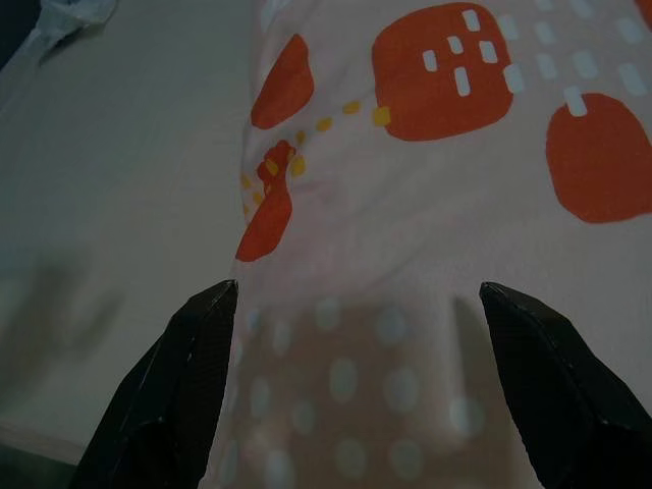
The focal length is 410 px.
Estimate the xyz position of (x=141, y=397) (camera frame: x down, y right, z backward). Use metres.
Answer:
(0.027, -0.031, -0.068)

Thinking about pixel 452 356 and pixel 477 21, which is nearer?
pixel 452 356

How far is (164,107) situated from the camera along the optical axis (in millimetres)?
495

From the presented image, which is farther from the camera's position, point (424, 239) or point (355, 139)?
point (355, 139)

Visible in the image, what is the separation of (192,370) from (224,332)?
25 mm

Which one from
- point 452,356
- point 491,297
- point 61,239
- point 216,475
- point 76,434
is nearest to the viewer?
point 491,297

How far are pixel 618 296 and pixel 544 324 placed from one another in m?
0.070

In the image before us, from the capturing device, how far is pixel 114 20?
26.96 inches

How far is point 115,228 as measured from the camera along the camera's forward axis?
1.349ft

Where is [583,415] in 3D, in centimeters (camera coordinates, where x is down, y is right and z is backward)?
(2.9, 4.3, -6.7)

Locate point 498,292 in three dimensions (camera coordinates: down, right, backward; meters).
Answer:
(0.013, 0.045, -0.103)

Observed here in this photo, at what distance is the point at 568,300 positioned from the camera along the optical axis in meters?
0.134

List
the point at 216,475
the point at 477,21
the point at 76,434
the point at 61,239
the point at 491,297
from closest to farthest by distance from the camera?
the point at 491,297 < the point at 216,475 < the point at 477,21 < the point at 76,434 < the point at 61,239

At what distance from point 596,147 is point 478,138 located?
4.3 centimetres

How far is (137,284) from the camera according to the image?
0.367 meters

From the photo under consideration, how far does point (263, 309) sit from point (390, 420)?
0.241 feet

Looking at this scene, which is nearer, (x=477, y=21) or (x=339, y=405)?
(x=339, y=405)

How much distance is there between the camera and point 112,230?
0.412 m

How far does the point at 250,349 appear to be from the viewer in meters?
0.179

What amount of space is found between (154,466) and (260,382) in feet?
0.325

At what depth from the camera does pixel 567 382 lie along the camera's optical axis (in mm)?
71

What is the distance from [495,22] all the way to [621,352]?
0.161 metres

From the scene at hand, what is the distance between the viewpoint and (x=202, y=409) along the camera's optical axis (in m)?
0.081
